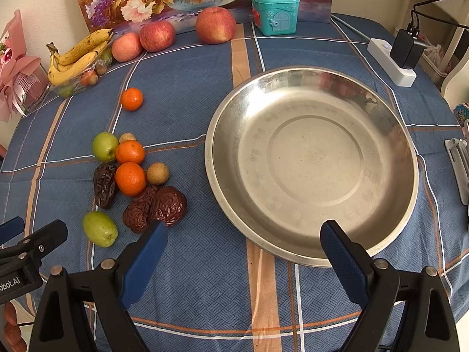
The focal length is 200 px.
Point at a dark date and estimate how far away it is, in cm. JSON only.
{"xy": [105, 187], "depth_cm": 19.3}
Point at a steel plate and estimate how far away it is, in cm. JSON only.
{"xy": [304, 147], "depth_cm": 21.3}
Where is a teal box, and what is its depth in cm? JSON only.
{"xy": [275, 8], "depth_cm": 26.5}
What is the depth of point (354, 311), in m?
0.132
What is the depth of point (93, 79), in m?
0.309
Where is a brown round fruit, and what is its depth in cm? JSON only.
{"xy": [158, 174], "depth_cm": 19.3}
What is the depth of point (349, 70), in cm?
25.5
